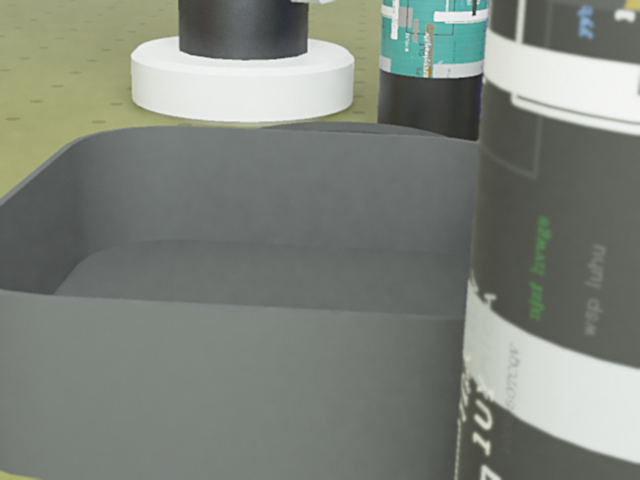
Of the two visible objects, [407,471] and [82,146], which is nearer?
[407,471]

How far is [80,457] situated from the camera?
29.3 centimetres

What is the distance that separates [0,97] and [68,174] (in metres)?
0.35

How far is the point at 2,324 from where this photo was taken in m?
0.28

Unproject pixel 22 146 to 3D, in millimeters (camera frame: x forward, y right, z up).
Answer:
(625, -163, 51)

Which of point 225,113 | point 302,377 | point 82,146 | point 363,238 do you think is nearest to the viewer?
point 302,377

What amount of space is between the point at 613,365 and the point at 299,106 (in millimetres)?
506

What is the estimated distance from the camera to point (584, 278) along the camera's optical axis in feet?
0.64

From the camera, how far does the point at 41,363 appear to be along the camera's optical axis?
28.5cm

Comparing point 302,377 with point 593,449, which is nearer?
point 593,449

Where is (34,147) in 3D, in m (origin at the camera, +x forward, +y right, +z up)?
(0.624, -0.156, 0.050)

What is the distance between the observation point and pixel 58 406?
289mm

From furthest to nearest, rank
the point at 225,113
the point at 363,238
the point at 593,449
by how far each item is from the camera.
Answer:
the point at 225,113, the point at 363,238, the point at 593,449

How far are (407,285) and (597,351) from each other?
23.2cm

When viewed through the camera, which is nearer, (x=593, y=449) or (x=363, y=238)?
(x=593, y=449)

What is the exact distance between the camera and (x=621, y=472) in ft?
0.66

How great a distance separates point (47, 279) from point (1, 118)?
313 millimetres

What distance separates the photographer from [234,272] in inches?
17.23

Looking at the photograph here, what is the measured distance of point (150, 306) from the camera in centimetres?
27.8

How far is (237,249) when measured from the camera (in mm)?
463

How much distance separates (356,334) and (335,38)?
776 millimetres

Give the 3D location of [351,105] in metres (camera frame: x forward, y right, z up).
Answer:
(0.751, 0.021, 0.088)

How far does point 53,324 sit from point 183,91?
0.42m
